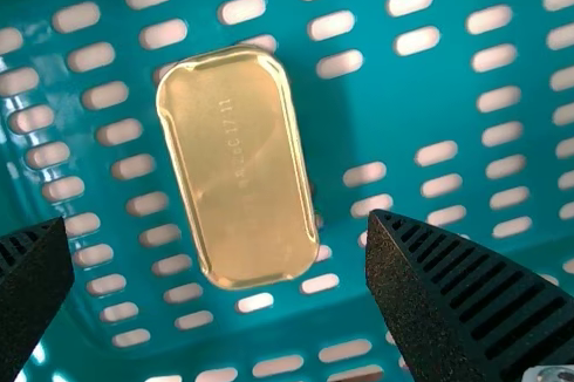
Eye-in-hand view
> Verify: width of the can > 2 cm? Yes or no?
yes
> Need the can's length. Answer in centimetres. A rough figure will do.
9
